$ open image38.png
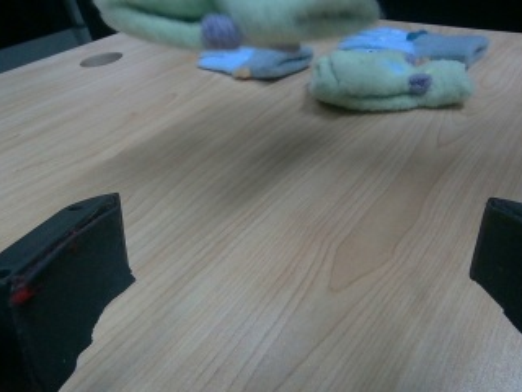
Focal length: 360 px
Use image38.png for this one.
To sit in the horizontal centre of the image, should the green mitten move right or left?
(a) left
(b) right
(a) left
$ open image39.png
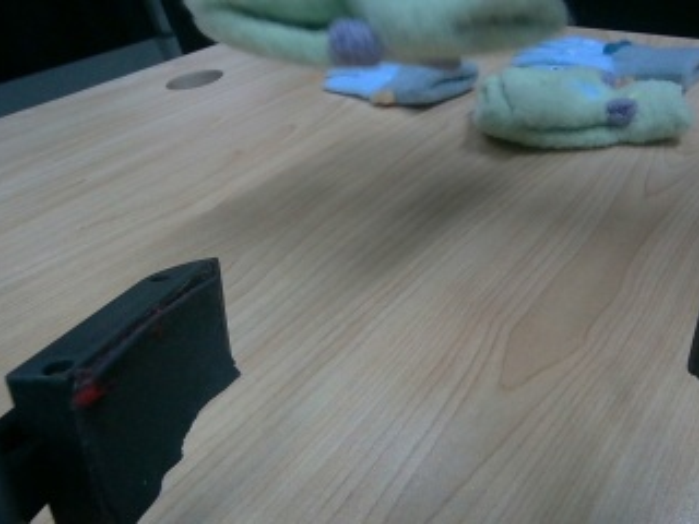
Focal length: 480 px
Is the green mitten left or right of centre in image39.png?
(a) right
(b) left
(a) right
